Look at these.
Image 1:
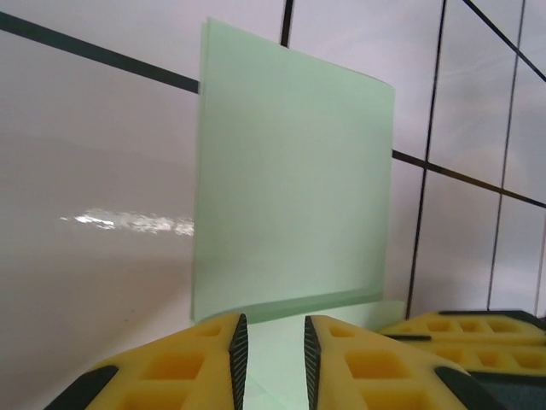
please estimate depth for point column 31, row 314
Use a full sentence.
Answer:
The camera sees point column 31, row 314 at a depth of 82 millimetres.
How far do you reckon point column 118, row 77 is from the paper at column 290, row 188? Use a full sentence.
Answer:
The estimated distance from the paper at column 290, row 188 to point column 118, row 77 is 67 millimetres.
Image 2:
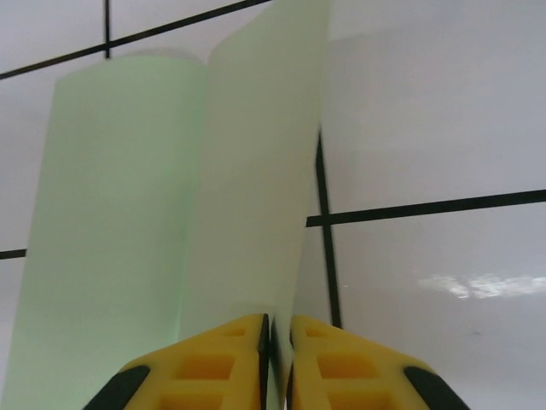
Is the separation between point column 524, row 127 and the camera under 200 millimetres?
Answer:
Yes
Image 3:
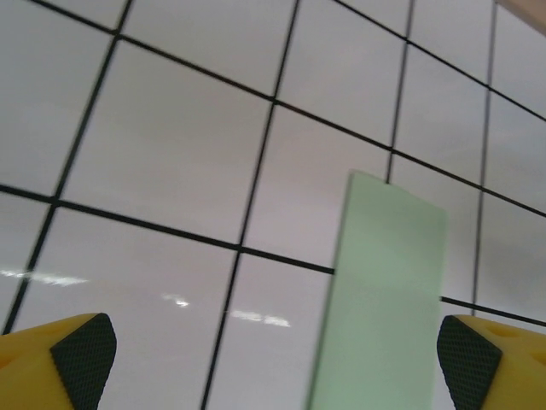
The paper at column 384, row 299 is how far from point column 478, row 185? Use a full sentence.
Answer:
Point column 478, row 185 and the paper at column 384, row 299 are 139 millimetres apart.
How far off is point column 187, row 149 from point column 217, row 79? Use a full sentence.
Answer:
Point column 217, row 79 and point column 187, row 149 are 51 millimetres apart.
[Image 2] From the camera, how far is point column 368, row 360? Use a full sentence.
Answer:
In camera coordinates, point column 368, row 360 has a depth of 69 millimetres.
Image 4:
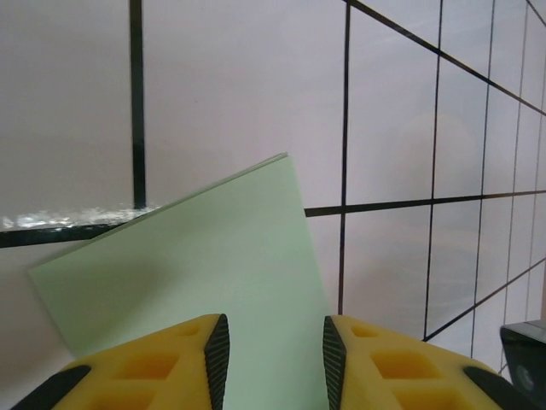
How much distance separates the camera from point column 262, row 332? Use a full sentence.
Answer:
The camera is separated from point column 262, row 332 by 138 millimetres.
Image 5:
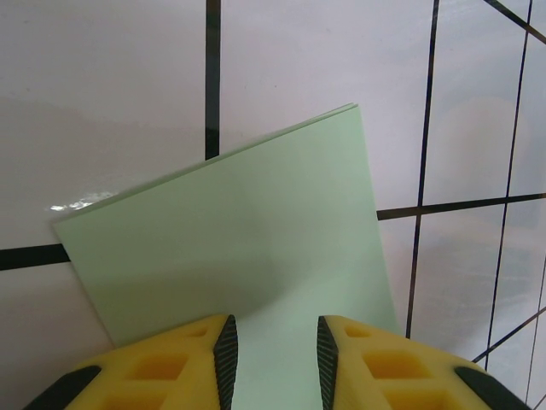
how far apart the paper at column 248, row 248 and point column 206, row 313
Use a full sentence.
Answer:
As the crow flies, the paper at column 248, row 248 to point column 206, row 313 is 21 millimetres.
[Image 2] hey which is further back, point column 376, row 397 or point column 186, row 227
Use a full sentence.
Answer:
Between point column 376, row 397 and point column 186, row 227, the more distant from the lens is point column 186, row 227.
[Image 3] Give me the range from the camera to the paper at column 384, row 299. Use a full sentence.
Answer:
The paper at column 384, row 299 is at a depth of 235 millimetres.
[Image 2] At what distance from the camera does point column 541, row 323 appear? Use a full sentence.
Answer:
Looking through the camera, point column 541, row 323 is about 105 millimetres away.
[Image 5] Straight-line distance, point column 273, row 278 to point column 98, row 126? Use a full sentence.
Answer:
In the real scene, point column 273, row 278 and point column 98, row 126 are separated by 62 millimetres, point to point.
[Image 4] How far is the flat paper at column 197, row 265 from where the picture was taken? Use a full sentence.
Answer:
Judging by eye, the flat paper at column 197, row 265 is 117 millimetres from the camera.
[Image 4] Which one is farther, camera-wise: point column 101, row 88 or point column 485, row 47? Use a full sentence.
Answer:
In terms of distance to the camera, between point column 101, row 88 and point column 485, row 47 the larger belongs to point column 485, row 47.
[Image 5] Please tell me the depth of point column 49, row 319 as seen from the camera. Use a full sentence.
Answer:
The distance from the camera to point column 49, row 319 is 69 millimetres.
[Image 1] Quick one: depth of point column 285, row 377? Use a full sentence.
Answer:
The distance from the camera to point column 285, row 377 comes out to 131 millimetres.
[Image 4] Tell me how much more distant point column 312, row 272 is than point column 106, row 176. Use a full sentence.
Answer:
The additional distance from the camera to point column 312, row 272, beyond point column 106, row 176, is 61 millimetres.
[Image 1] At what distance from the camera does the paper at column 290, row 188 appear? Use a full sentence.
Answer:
Measured from the camera, the paper at column 290, row 188 is 127 millimetres away.
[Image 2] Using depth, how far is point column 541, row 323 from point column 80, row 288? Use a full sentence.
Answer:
The straight-line distance between point column 541, row 323 and point column 80, row 288 is 181 millimetres.
